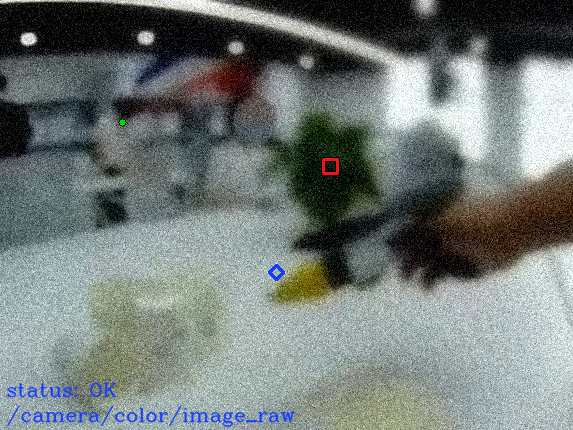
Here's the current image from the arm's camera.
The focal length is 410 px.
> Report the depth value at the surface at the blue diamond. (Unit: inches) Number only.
29.0
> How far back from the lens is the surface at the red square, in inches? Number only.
32.8
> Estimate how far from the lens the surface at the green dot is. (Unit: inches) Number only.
201.3
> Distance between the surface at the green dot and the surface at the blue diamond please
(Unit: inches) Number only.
199.2
